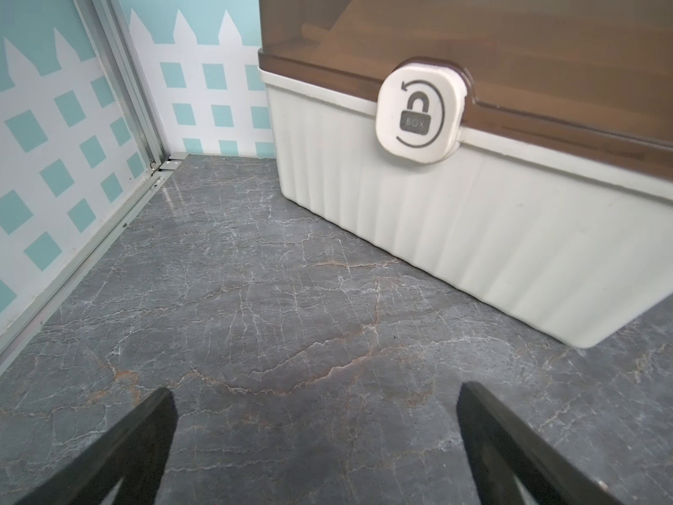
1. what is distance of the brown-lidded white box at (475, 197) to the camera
7.4 inches
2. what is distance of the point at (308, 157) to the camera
10.1 inches
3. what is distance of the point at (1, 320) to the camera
9.8 inches
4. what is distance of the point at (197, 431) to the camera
6.7 inches
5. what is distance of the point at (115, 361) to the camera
7.7 inches
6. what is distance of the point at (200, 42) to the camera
13.8 inches
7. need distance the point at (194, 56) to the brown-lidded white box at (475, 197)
15.5 inches
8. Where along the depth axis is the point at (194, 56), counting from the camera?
14.2 inches
